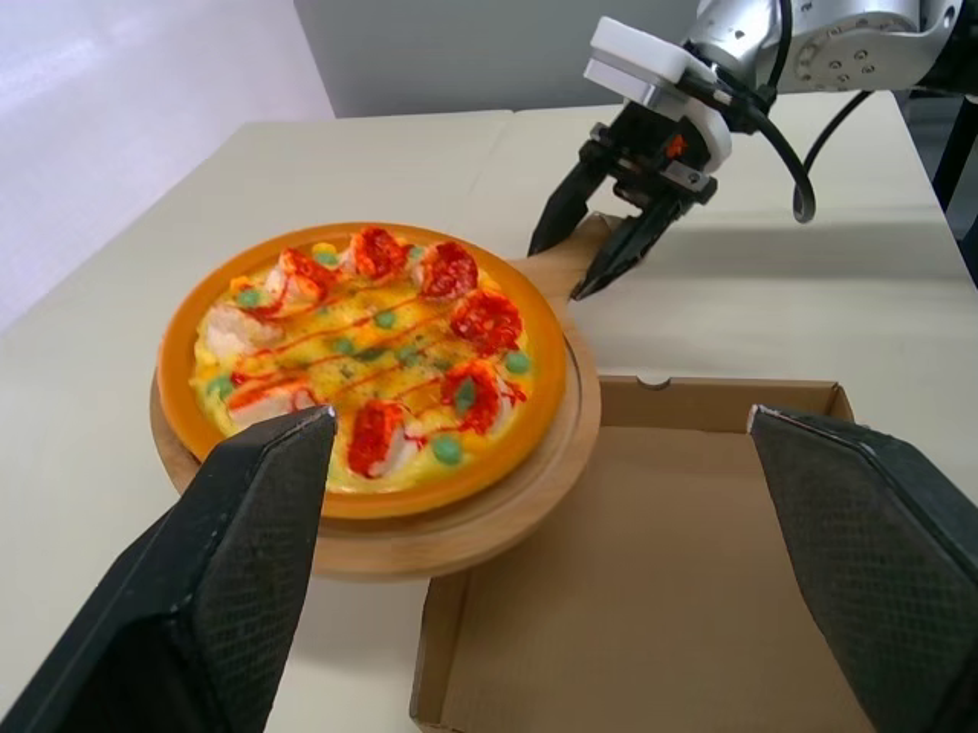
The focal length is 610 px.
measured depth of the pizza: 0.245 m
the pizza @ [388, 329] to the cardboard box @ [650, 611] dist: 0.164 m
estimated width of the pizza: 0.128 m
